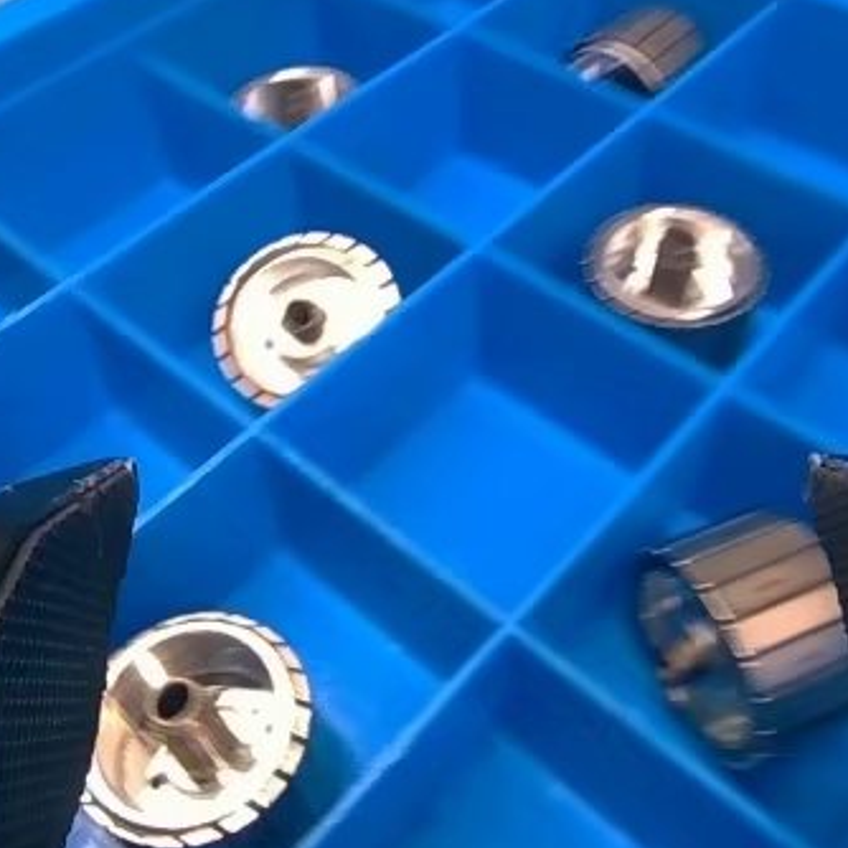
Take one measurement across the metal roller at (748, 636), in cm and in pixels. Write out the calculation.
Real span ≈ 3.1 cm
Endpoints: (712, 525), (782, 737)
Apparent span = √((782 − 712)² + (737 − 525)²) = 223 px
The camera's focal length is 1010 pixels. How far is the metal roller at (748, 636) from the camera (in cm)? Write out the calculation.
Depth = focal length × real span / apparent span = 1010 × 3.1 / 223 = 14.0 cm
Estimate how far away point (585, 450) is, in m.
0.193
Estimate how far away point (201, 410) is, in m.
0.177
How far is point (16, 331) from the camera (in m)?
0.177
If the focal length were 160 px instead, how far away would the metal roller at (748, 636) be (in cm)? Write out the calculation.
Depth = focal length × real span / apparent span = 160 × 3.1 / 223 = 2.2 cm
